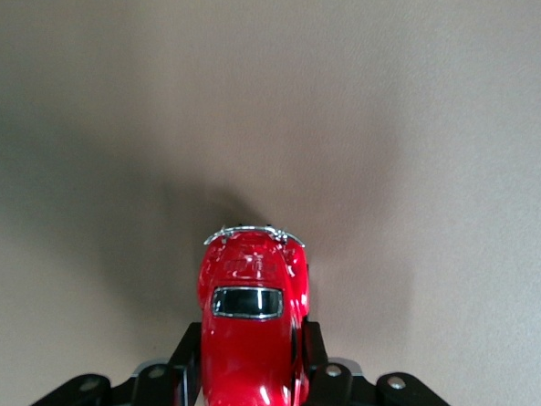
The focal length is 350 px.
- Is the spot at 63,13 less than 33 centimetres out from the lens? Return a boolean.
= True
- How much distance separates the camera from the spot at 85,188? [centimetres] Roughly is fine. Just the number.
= 17
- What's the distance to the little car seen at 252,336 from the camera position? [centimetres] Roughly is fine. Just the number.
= 12
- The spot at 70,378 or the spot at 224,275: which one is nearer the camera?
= spot at 224,275
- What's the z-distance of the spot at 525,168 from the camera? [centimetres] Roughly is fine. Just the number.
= 13
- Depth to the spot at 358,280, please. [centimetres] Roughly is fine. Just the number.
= 15
